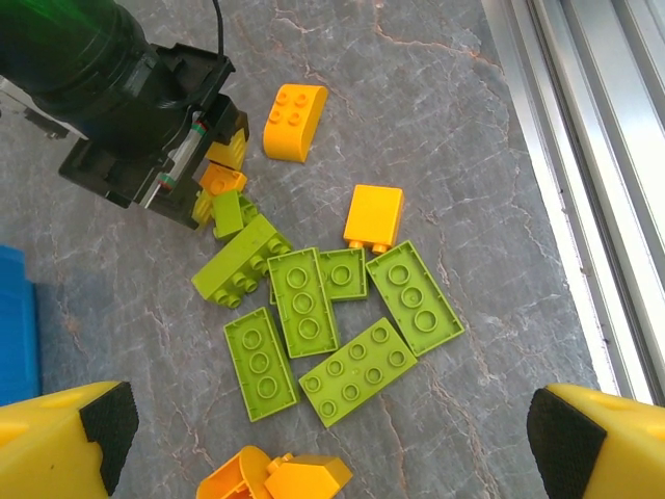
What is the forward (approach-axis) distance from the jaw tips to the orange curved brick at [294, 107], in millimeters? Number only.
250

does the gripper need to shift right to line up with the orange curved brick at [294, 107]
No.

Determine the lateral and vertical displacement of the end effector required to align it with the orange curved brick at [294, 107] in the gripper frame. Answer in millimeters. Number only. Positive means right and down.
[-30, -35]

